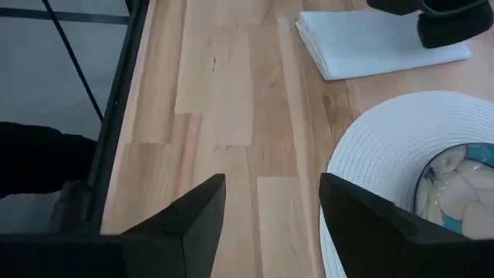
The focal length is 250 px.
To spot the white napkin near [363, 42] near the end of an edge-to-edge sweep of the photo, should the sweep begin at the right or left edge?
left
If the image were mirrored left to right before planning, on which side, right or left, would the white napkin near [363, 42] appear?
left
